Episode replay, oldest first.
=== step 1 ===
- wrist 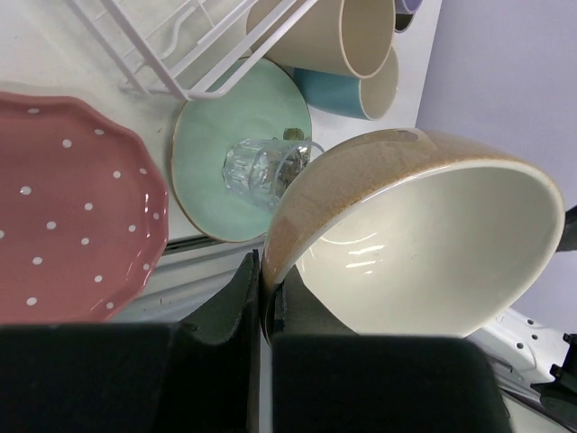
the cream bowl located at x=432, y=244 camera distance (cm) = 17.5
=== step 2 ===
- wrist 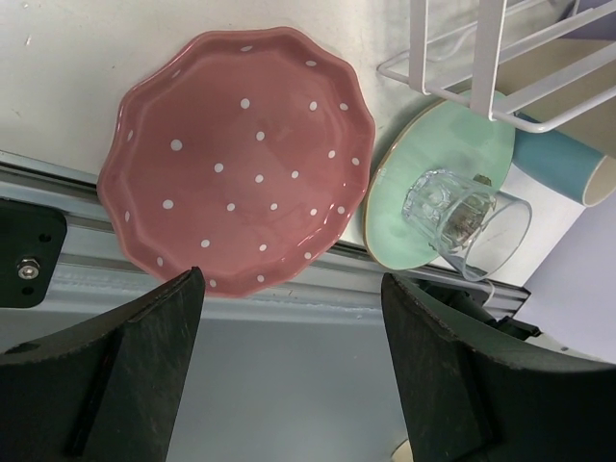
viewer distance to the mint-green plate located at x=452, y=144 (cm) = 36.8
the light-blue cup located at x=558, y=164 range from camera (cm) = 36.4
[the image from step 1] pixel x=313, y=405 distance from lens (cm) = 2.9
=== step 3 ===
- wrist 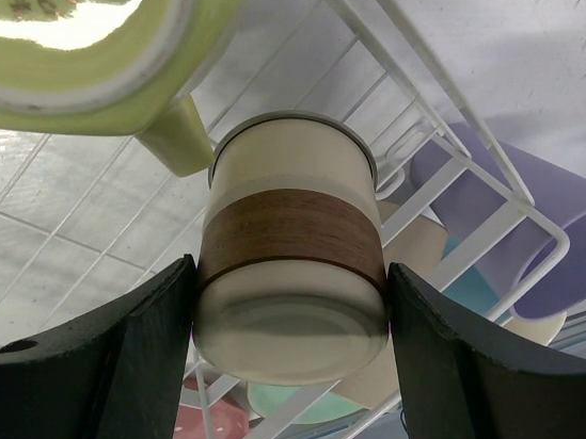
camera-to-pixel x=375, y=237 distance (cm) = 13.7
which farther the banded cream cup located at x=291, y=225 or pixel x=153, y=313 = banded cream cup located at x=291, y=225
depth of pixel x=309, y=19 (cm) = 22.9
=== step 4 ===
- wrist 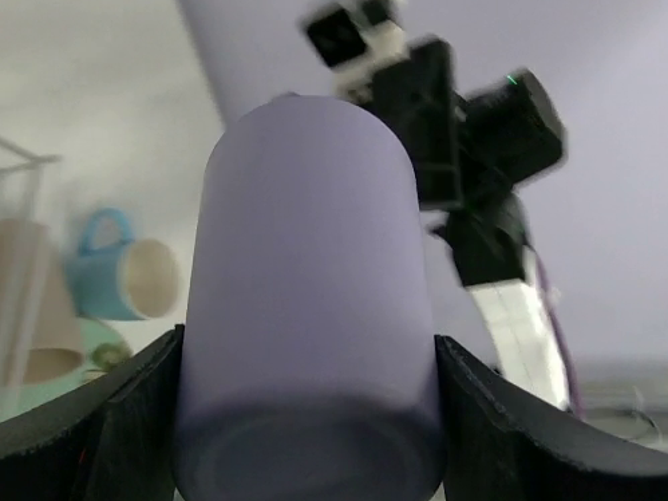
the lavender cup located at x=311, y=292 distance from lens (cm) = 11.3
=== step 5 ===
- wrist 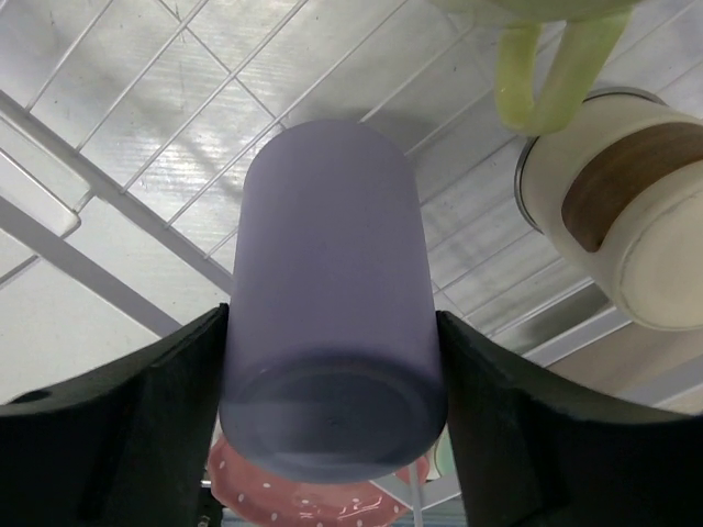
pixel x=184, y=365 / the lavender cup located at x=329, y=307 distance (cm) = 3.9
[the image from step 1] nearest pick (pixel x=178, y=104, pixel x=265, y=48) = pixel x=265, y=48
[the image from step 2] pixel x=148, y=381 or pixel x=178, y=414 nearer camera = pixel x=148, y=381
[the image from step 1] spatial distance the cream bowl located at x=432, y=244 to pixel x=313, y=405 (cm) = 16.2
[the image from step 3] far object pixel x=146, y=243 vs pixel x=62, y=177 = pixel x=146, y=243
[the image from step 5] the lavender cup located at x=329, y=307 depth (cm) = 10.7
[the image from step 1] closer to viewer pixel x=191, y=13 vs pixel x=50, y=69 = pixel x=50, y=69
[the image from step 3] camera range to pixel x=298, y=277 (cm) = 11.1
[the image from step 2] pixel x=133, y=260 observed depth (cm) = 24.0
